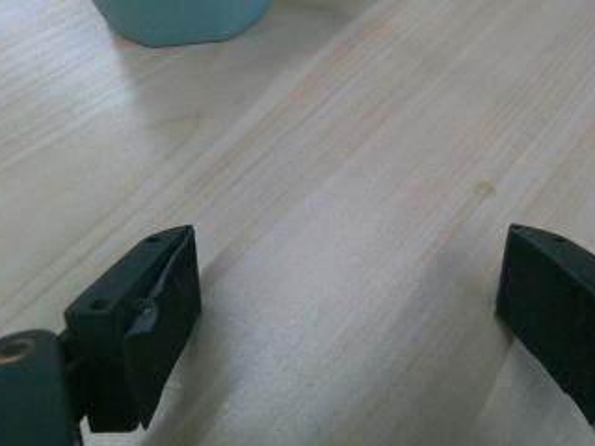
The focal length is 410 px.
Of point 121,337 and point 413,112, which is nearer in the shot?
point 121,337

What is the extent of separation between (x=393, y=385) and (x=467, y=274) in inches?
1.43

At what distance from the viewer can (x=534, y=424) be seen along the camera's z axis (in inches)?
3.54

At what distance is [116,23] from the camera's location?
0.490 ft

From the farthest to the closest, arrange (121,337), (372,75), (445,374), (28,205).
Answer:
(372,75)
(28,205)
(445,374)
(121,337)

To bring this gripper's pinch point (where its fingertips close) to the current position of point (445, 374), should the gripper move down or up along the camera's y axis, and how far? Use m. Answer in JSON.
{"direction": "down", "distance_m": 0.029}

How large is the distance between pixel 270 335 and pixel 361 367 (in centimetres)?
2.4

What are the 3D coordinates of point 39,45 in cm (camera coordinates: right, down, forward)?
(-9.7, -6.7, 15.5)

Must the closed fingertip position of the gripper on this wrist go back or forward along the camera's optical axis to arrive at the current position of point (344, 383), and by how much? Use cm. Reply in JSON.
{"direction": "back", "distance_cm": 1.8}

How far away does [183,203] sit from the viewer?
12.0cm

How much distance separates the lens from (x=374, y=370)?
0.317ft

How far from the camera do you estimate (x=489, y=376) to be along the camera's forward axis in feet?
0.312

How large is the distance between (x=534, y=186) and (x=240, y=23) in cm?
11.8

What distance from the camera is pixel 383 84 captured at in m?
0.143

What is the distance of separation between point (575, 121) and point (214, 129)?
0.400 feet

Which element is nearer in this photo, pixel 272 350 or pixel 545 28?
pixel 272 350

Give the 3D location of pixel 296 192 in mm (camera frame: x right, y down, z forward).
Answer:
(0, -9, 121)

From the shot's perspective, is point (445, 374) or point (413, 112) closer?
point (445, 374)

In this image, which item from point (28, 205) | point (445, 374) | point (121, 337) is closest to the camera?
point (121, 337)

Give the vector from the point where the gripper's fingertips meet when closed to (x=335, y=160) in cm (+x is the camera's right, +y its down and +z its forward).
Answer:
(-0.1, -2.7, 1.4)

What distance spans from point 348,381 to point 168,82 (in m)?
0.116

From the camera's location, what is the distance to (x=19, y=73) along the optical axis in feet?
0.484

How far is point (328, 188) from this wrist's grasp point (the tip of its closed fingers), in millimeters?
20

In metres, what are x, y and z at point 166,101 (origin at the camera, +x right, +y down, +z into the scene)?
(-0.045, -0.042, 0.140)

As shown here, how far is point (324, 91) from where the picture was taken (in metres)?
0.141

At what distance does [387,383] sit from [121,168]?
0.324 ft

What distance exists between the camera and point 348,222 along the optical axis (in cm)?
11.6
